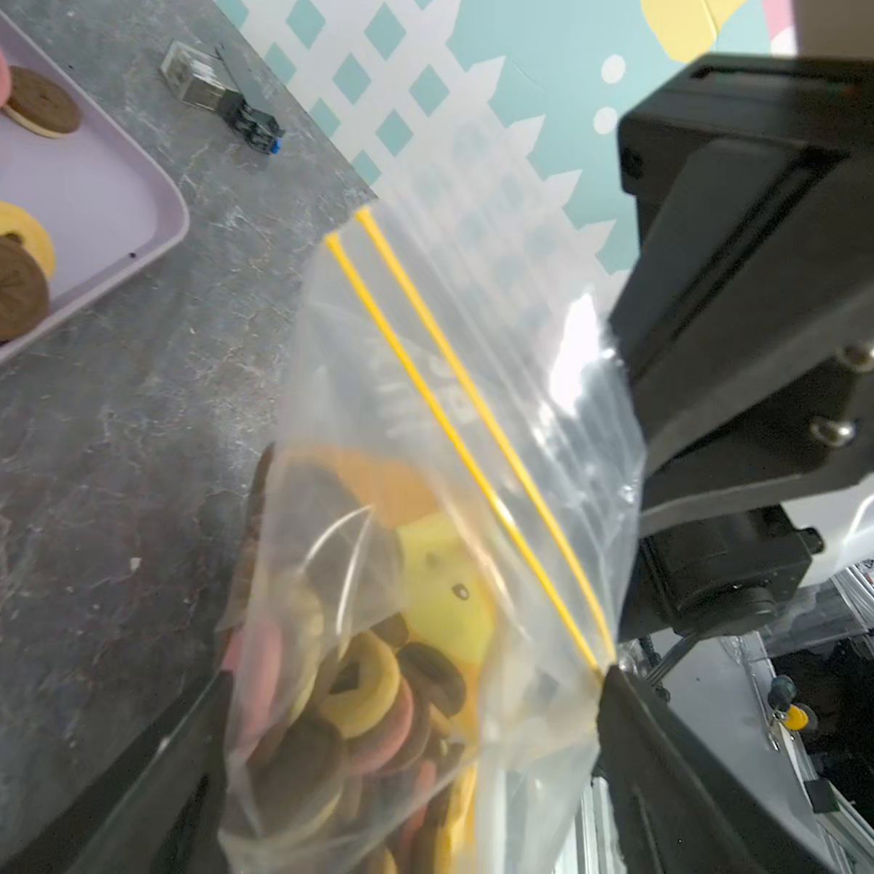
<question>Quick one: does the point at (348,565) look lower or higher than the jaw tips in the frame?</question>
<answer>higher</answer>
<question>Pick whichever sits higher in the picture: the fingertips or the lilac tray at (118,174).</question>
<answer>the lilac tray at (118,174)</answer>
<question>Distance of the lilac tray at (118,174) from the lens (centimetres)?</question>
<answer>24.0 centimeters</answer>
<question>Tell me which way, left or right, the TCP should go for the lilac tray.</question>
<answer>left</answer>
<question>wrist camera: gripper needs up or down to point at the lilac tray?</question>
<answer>up</answer>
